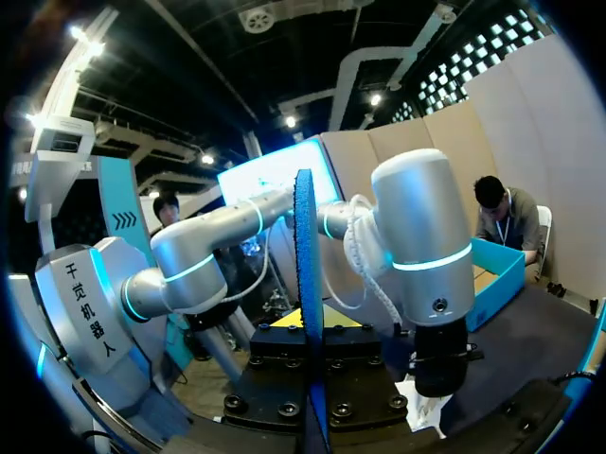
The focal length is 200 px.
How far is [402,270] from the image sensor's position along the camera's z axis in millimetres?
198

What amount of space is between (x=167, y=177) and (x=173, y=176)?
207mm

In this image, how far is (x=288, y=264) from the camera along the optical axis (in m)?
2.27

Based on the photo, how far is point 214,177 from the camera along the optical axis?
501.4 cm

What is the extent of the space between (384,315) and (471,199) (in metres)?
2.13

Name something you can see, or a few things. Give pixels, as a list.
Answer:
- insole (306, 246)

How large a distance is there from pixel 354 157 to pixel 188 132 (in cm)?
397.6

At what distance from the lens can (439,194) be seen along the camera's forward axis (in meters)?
0.16

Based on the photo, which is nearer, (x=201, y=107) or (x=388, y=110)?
(x=201, y=107)

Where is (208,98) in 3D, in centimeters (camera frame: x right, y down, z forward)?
(-213.2, -264.9, 285.8)

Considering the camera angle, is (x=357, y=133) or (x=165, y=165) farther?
(x=165, y=165)

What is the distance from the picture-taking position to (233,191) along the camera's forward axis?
5.741ft

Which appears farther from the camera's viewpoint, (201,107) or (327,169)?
(201,107)

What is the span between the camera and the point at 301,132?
16.814 ft

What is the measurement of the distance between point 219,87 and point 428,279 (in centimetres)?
425.2

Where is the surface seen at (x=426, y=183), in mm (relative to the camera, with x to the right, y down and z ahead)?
(102, -45, 161)

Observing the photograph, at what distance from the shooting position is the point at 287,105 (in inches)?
162.34

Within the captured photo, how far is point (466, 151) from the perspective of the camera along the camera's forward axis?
66.52 inches
